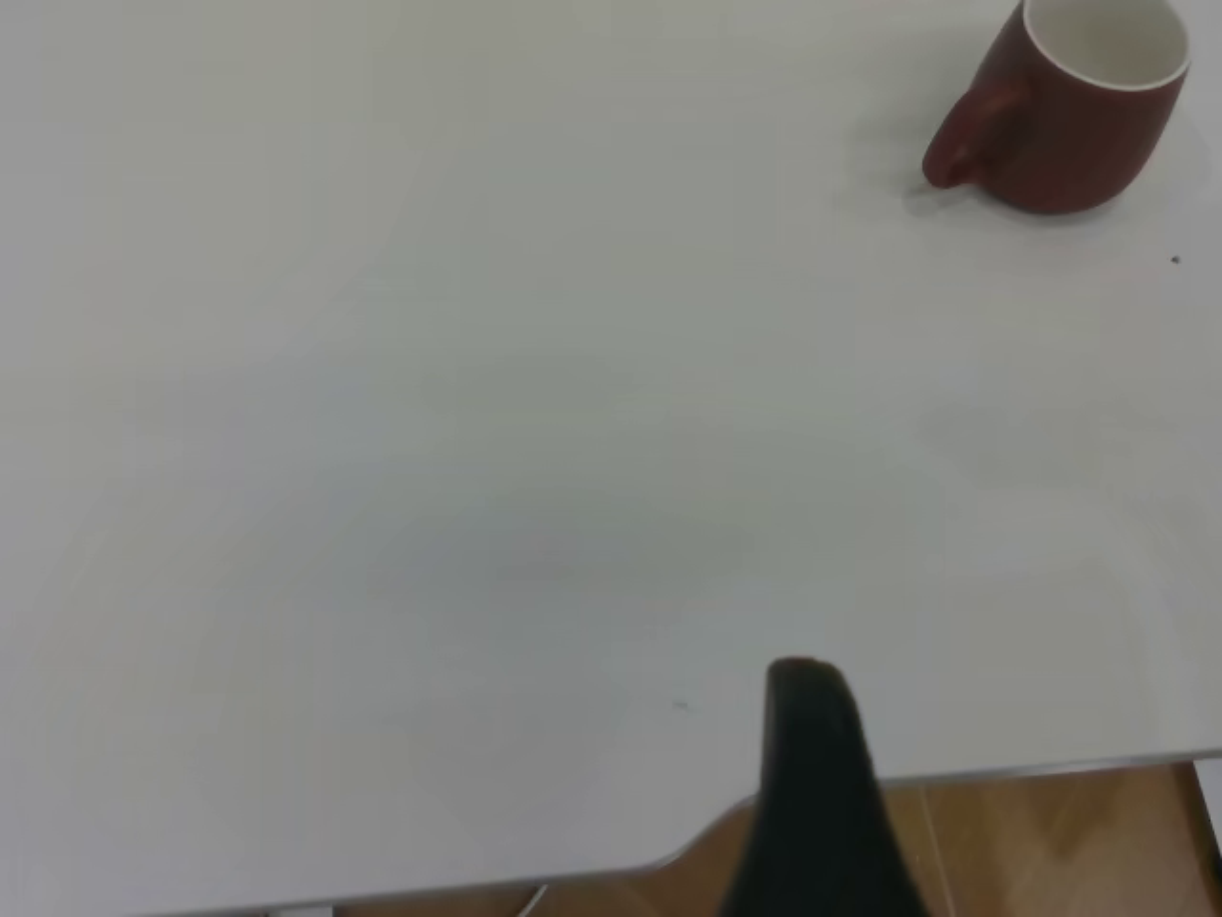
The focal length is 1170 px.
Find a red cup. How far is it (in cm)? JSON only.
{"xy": [1058, 123], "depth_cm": 54.0}
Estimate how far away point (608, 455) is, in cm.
53.1
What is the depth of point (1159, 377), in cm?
56.4
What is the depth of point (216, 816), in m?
0.456
